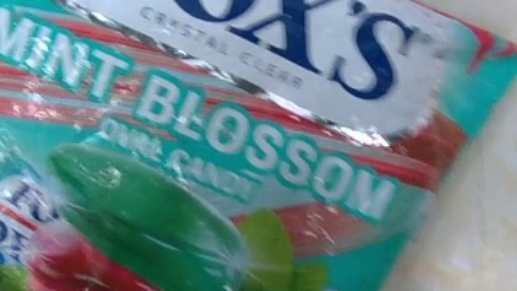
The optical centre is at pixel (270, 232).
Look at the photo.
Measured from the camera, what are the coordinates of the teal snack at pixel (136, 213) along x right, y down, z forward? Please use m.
(-0.031, -0.004, 0.130)
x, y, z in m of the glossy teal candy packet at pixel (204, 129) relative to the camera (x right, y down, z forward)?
(-0.014, -0.023, 0.125)
